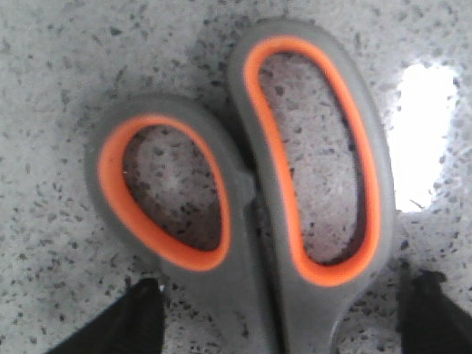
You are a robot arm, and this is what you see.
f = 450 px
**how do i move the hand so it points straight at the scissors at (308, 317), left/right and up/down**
right 0.6 cm, down 0.1 cm

